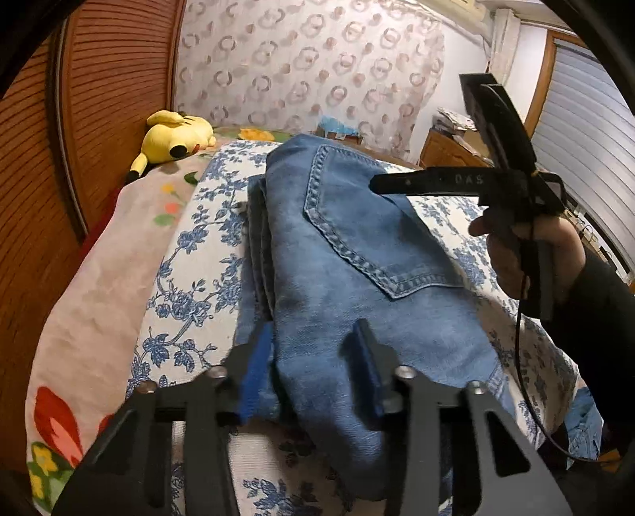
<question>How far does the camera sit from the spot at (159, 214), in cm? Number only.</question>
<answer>52.9</answer>
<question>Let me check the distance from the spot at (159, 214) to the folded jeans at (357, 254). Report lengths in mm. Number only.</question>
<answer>575</answer>
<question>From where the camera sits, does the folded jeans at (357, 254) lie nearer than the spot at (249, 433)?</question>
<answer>no</answer>
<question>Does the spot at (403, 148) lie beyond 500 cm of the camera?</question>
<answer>no</answer>
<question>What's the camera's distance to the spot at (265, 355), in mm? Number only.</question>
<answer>98</answer>
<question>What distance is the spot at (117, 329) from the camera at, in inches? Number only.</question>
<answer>13.2</answer>
